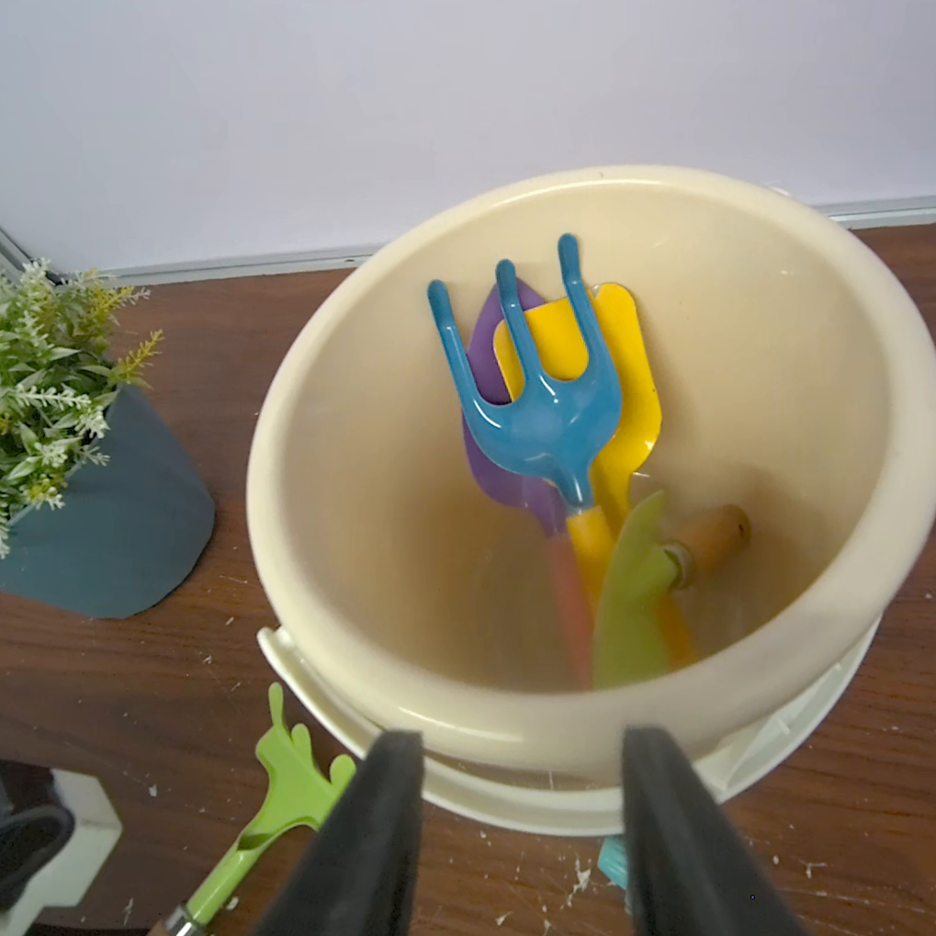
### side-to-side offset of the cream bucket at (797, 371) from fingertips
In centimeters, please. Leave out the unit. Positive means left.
-11.0

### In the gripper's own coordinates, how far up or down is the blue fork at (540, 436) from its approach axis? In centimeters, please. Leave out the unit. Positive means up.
-4.0

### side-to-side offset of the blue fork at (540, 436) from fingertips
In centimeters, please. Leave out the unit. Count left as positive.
-1.9

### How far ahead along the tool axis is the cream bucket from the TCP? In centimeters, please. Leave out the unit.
14.7

